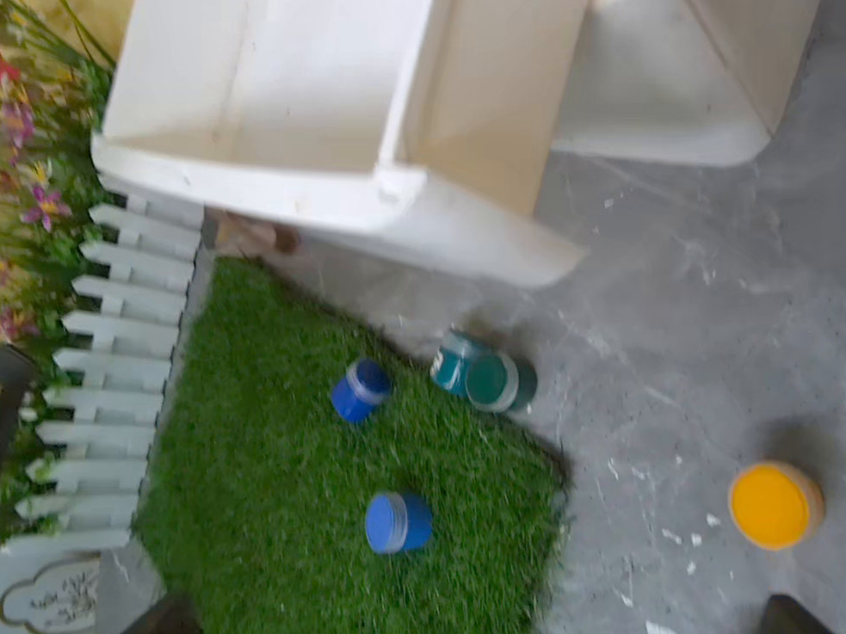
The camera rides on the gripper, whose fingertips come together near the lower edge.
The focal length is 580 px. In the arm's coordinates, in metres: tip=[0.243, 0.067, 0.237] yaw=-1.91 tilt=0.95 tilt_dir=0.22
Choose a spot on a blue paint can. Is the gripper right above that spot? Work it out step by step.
Blue paint can: pixel (400, 517)
Spot straight below the gripper: (754, 535)
Gap right in the picture ≈ -0.208 m
Gap up in the picture ≈ -0.001 m
Picture right, in the arm's axes = (cos(yaw), sin(yaw)) = (cos(-1.91), sin(-1.91)) = (-0.333, -0.943)
Picture up, in the arm's axes = (-sin(yaw), cos(yaw)) = (0.943, -0.333)
Move = gap right × picture right + gap up × picture up = -0.208 × (-0.333, -0.943) + (-0.001) × (0.943, -0.333) = (0.068, 0.196) m
Target = tip + move = (0.243, 0.067) + (0.068, 0.196) = (0.311, 0.263) m
Length of the move = √(0.068² + 0.196²) = 0.207 m
Lined up (within 0.02 m)? 0.207 ≥ 0.02, so no
